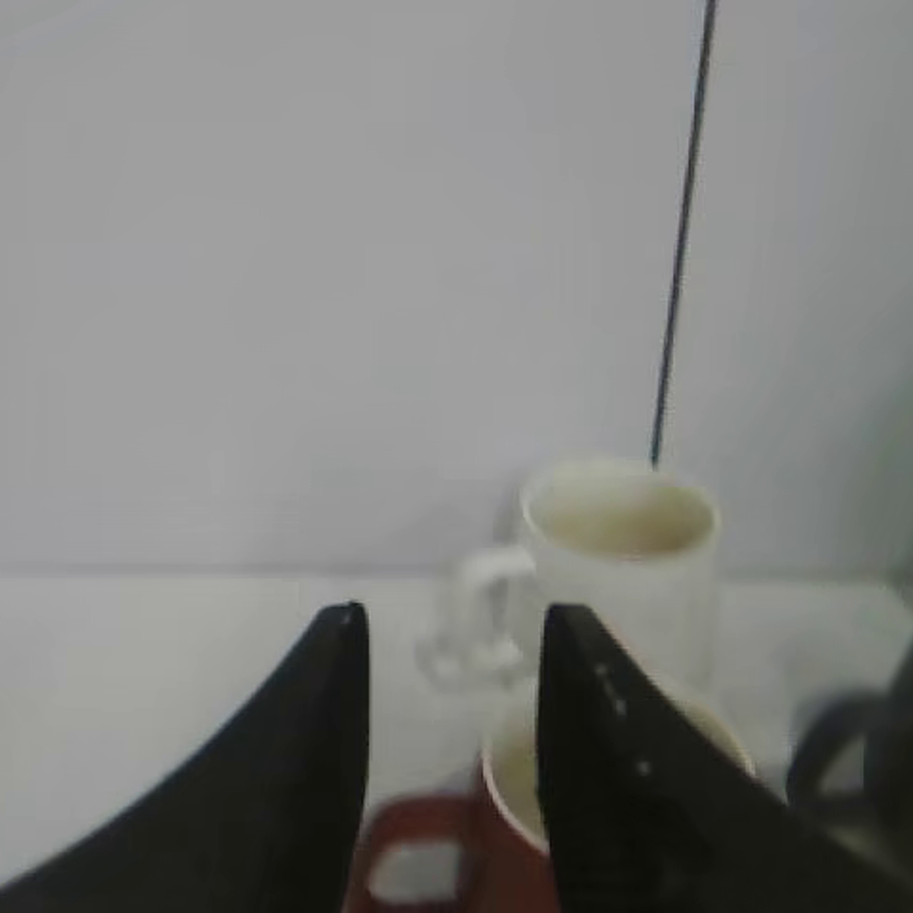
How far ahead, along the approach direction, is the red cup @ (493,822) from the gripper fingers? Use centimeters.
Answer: approx. 10.2 centimeters
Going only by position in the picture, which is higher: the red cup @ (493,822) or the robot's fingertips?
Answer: the robot's fingertips
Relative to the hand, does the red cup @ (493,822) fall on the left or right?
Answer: right
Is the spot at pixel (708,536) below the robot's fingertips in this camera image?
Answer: no
